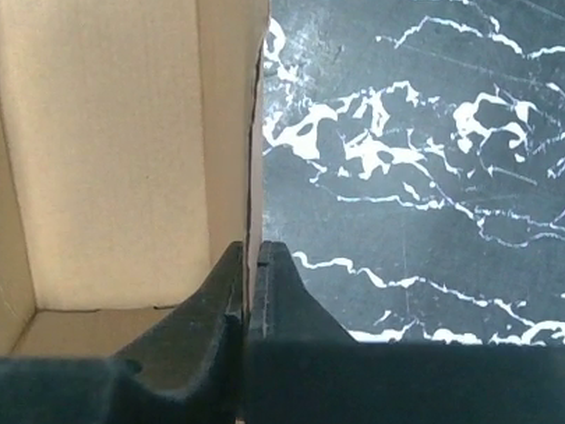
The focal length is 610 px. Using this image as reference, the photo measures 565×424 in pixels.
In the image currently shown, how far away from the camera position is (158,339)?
85 mm

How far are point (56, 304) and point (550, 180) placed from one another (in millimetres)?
253

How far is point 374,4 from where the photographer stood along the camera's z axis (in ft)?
0.93

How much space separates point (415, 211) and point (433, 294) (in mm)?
48

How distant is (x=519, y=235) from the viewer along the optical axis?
0.32 meters

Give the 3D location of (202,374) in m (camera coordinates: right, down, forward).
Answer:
(-0.009, 0.017, 0.066)

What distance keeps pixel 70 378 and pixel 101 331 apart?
0.25 meters

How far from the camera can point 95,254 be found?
26.7cm

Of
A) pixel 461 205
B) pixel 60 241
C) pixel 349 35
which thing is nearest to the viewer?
pixel 60 241

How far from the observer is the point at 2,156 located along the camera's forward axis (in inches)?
9.82

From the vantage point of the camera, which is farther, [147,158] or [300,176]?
[300,176]

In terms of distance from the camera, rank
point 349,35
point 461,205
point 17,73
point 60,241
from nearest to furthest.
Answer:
point 17,73, point 60,241, point 349,35, point 461,205

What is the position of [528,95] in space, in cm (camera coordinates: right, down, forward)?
(12.4, -5.9, 30.2)

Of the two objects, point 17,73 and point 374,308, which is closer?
point 17,73

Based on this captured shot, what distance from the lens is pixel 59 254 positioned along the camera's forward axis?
0.876 feet

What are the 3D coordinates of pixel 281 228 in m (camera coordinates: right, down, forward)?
(-0.001, 0.008, 0.308)

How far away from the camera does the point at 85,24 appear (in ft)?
0.78

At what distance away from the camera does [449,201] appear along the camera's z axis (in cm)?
31.3

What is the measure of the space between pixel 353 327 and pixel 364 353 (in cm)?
29.9

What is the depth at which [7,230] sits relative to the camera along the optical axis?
0.25m

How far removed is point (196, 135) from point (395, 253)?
0.13 m

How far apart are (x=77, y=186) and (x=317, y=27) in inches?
5.19

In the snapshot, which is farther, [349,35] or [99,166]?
[349,35]
